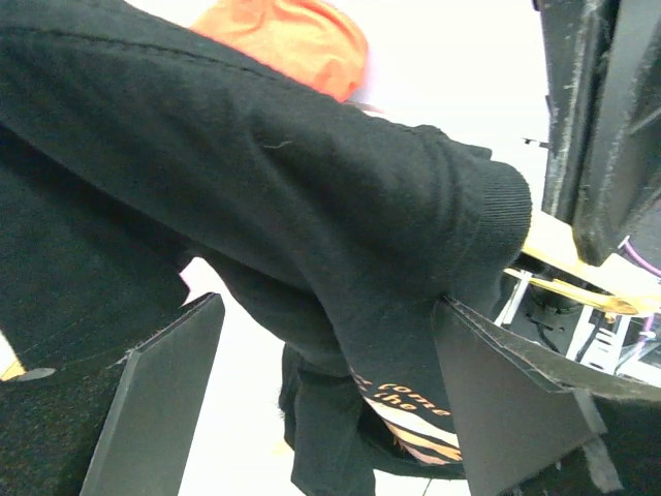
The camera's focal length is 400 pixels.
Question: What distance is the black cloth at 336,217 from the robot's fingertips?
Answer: approx. 0.044 metres

